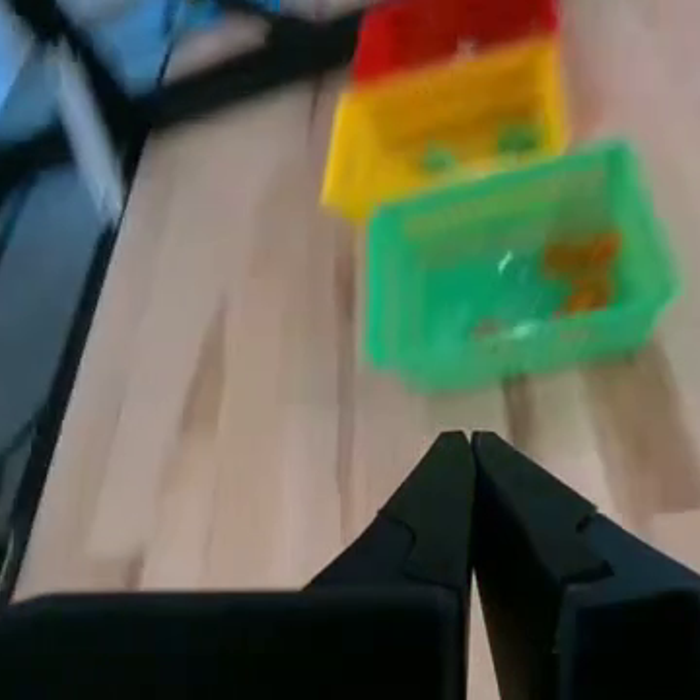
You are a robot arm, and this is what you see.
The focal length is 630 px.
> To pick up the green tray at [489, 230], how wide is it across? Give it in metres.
Around 0.153 metres across.
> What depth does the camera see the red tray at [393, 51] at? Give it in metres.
Estimated at 0.508 metres.
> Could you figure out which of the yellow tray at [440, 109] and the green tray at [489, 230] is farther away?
The yellow tray is farther.
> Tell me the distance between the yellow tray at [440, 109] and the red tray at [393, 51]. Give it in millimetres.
~102 millimetres
